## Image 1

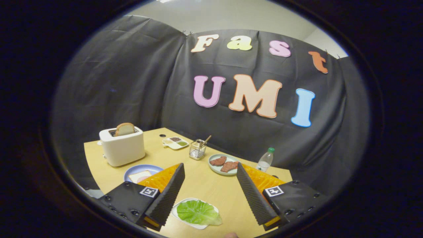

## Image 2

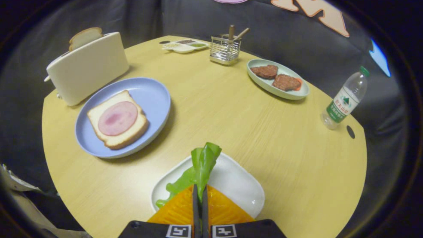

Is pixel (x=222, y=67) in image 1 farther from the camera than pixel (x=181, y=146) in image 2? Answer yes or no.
Yes.
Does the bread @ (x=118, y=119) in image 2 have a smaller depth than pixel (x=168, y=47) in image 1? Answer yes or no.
Yes.
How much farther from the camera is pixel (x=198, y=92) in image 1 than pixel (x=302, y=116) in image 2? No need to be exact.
61cm.
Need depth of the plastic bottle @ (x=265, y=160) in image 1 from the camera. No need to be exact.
Around 43cm.
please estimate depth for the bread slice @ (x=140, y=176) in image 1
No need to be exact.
Around 31cm.
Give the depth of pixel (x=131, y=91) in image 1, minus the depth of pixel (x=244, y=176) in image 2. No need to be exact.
51cm.
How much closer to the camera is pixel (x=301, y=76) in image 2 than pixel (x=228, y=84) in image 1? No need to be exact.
26cm.
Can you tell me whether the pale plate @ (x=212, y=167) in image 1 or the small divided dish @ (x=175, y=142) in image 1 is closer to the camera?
The pale plate.
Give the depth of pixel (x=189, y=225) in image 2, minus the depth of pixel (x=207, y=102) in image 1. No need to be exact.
-83cm.
